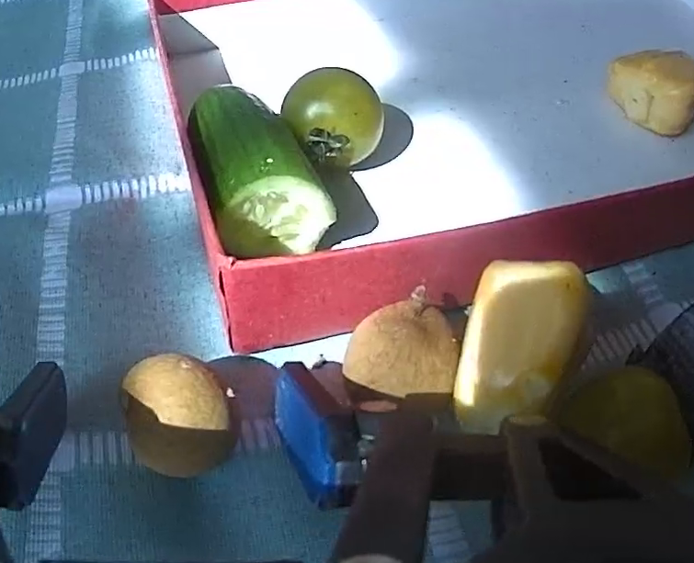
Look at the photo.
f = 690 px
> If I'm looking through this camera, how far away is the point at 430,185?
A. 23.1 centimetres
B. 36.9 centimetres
A.
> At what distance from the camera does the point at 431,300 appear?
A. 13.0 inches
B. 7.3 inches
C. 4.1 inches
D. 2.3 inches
B.
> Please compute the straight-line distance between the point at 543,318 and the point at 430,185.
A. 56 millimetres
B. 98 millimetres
B.
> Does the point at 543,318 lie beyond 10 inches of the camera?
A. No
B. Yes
A.
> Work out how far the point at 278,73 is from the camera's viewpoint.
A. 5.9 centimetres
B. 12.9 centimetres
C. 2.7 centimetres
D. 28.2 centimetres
D.
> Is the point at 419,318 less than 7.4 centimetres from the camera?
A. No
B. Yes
A.
